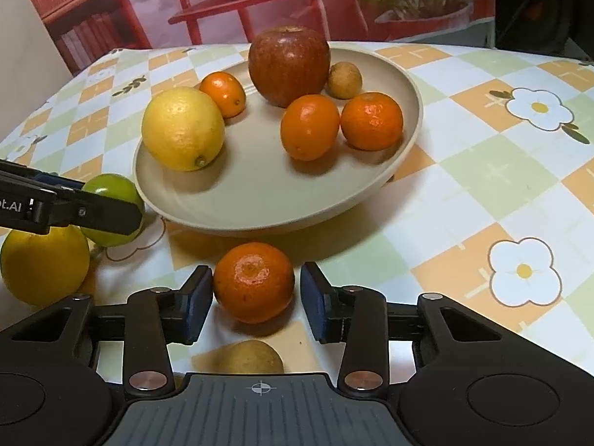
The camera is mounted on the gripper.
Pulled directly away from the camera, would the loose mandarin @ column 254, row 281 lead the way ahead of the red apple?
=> no
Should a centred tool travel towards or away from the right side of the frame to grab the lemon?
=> away from
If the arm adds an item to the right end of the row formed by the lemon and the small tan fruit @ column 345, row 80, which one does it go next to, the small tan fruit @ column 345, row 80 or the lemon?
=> the small tan fruit
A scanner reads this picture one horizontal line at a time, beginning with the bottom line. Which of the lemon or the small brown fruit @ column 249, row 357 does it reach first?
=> the small brown fruit
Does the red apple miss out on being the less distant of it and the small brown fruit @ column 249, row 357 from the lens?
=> yes
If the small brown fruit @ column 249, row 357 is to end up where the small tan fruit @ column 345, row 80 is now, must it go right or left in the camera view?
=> right
